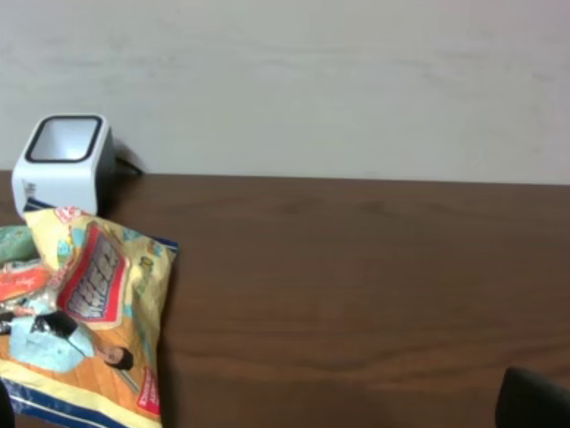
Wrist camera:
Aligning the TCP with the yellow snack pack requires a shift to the left.
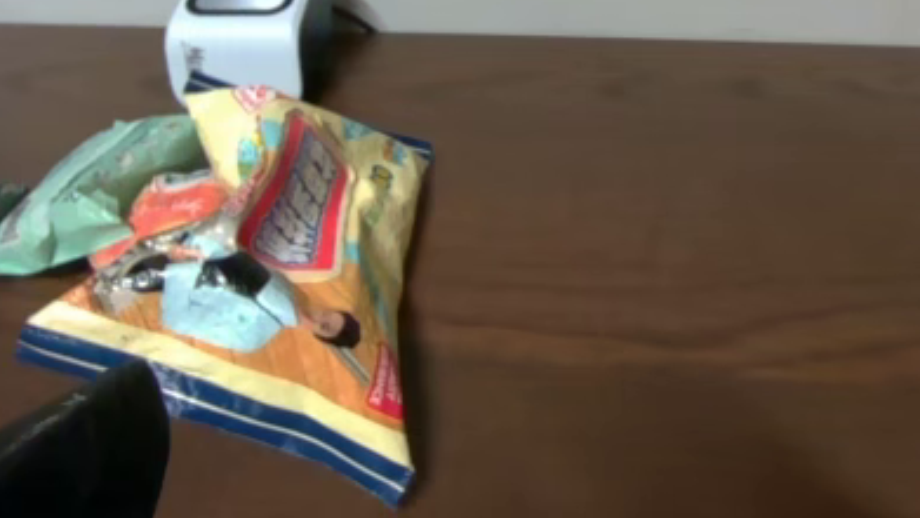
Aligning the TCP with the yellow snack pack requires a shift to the left.
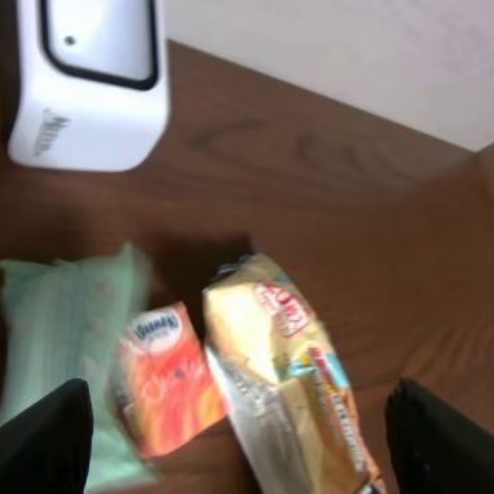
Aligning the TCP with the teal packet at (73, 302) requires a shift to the left.
